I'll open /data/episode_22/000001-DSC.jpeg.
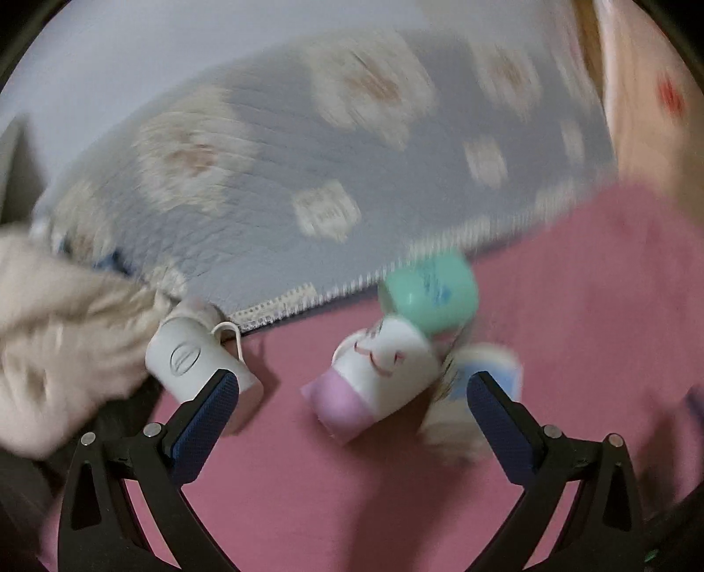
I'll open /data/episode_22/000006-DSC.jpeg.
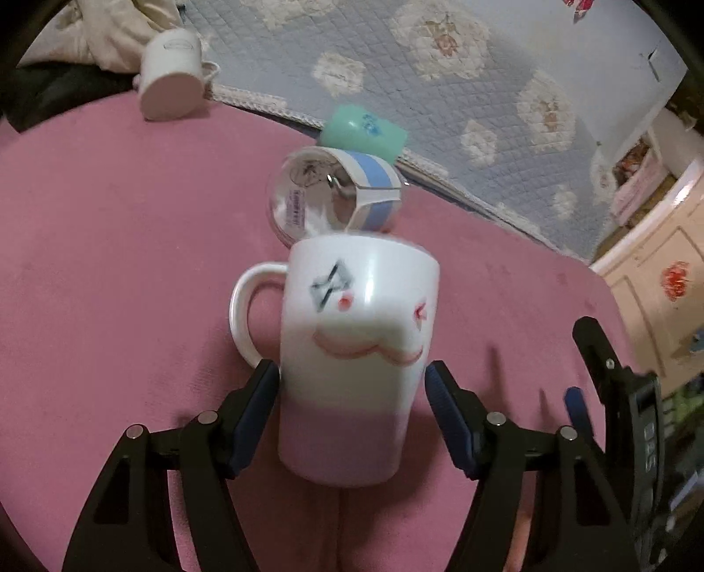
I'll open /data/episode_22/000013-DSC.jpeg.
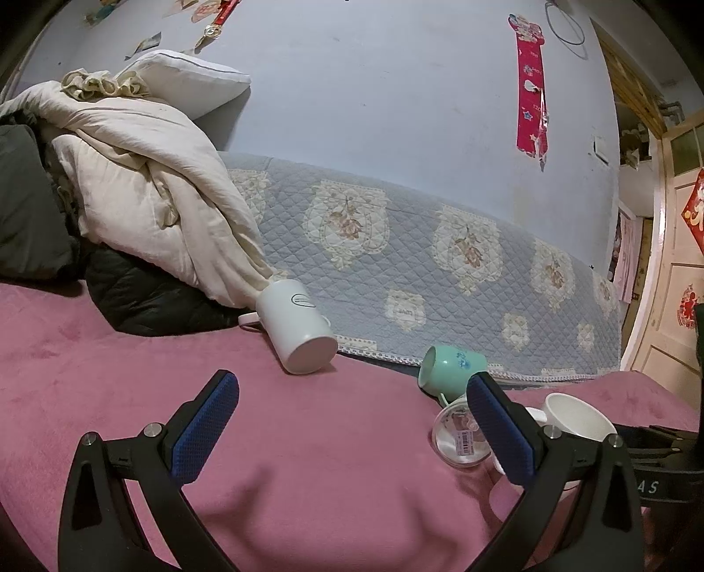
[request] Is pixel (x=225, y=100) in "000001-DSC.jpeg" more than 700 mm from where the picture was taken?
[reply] no
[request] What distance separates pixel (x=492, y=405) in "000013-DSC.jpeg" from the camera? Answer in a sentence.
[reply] Measured from the camera, pixel (x=492, y=405) in "000013-DSC.jpeg" is 82 mm away.
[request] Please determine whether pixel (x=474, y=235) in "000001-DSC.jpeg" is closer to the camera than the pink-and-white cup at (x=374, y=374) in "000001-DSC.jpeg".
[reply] no
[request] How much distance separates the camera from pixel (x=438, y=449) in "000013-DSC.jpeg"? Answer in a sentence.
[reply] The estimated depth of pixel (x=438, y=449) in "000013-DSC.jpeg" from the camera is 245 mm.
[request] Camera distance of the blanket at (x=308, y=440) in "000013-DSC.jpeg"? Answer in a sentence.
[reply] From the look of it, the blanket at (x=308, y=440) in "000013-DSC.jpeg" is 216 mm from the camera.
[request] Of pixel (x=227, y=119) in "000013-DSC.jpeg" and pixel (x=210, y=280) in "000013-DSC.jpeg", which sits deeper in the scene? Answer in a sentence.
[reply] Of the pair pixel (x=227, y=119) in "000013-DSC.jpeg" and pixel (x=210, y=280) in "000013-DSC.jpeg", the one farther out is pixel (x=227, y=119) in "000013-DSC.jpeg".
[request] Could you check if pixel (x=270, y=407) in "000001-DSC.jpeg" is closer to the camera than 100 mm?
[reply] no
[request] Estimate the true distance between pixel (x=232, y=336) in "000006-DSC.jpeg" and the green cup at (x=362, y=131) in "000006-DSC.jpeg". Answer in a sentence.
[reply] The direct distance between pixel (x=232, y=336) in "000006-DSC.jpeg" and the green cup at (x=362, y=131) in "000006-DSC.jpeg" works out to 245 mm.
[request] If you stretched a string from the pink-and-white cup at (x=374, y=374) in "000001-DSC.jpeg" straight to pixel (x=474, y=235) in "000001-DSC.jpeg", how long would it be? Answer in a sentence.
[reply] The distance of the pink-and-white cup at (x=374, y=374) in "000001-DSC.jpeg" from pixel (x=474, y=235) in "000001-DSC.jpeg" is about 299 mm.
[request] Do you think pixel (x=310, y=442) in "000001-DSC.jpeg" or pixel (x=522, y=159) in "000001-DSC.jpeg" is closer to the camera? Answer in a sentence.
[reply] Of pixel (x=310, y=442) in "000001-DSC.jpeg" and pixel (x=522, y=159) in "000001-DSC.jpeg", the one in front from the camera's view is pixel (x=310, y=442) in "000001-DSC.jpeg".
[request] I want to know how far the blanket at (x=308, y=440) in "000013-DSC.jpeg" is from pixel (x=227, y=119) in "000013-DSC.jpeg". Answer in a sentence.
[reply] The distance of the blanket at (x=308, y=440) in "000013-DSC.jpeg" from pixel (x=227, y=119) in "000013-DSC.jpeg" is about 838 mm.
